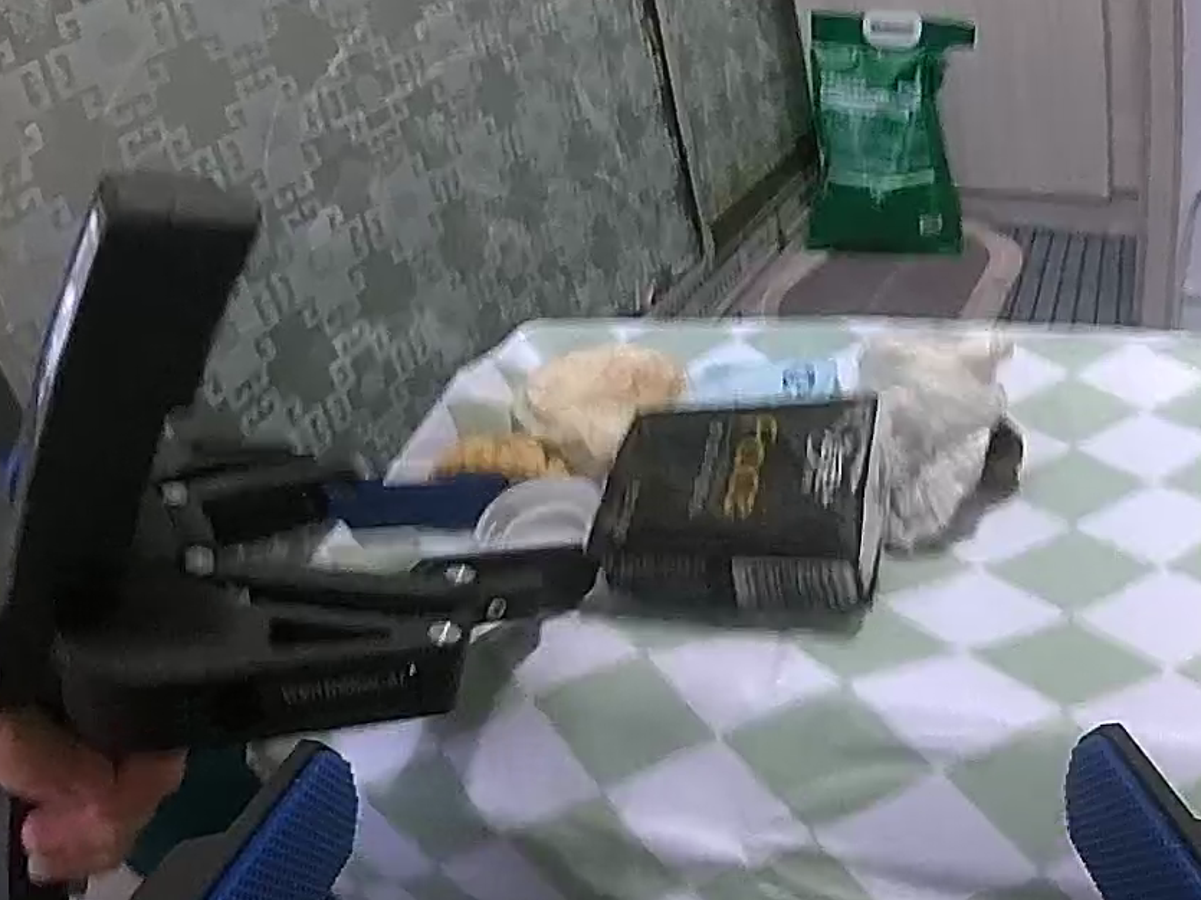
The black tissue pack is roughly 0.075 m across.
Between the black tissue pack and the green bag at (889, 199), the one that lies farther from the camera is the green bag.
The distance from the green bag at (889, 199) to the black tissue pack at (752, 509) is 1.288 m.
